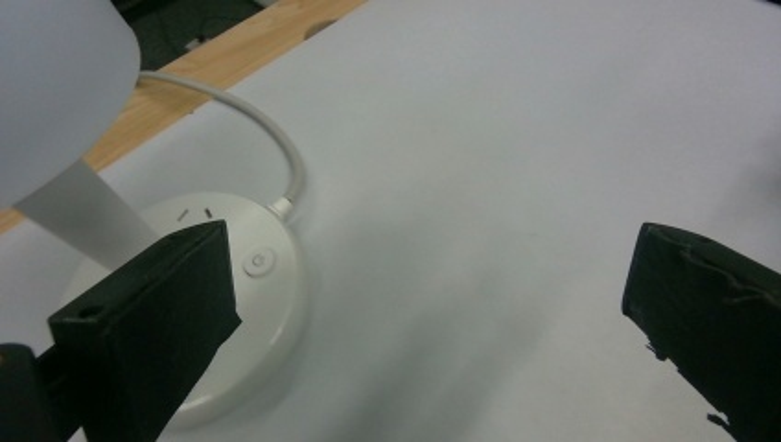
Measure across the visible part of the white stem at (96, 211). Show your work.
Physical span ≈ 2.1 cm
Opposite edges: (66, 242), (114, 194)
Span in pixels = √((114 - 66)² + (242 - 194)²) = 68 px
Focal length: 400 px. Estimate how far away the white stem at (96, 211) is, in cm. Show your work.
Distance from the camera = focal length × physical span / span in pixels = 400 × 2.1 / 68 = 12.4 cm
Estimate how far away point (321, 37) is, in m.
0.343
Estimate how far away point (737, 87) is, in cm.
29.5
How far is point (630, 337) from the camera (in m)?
0.200
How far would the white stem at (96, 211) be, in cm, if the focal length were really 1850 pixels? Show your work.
Distance from the camera = focal length × physical span / span in pixels = 1850 × 2.1 / 68 = 57.1 cm
